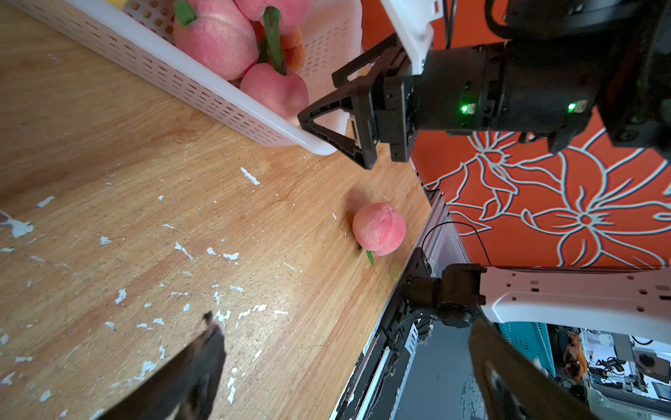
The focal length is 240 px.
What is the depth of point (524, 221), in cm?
59.1
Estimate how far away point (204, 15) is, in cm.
20.7
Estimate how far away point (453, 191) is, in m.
0.653
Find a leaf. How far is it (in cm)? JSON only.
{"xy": [187, 15], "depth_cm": 20.2}
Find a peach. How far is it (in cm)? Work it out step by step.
Pixel: (378, 223)
Opposite edges: (360, 209), (398, 246)
Size in pixels = sqrt((398 - 360)**2 + (246 - 209)**2) = 53 px
Real size ~ 8.4 cm
Depth = focal length * real size / size in pixels = 240 * 8.4 / 53 = 38.0 cm
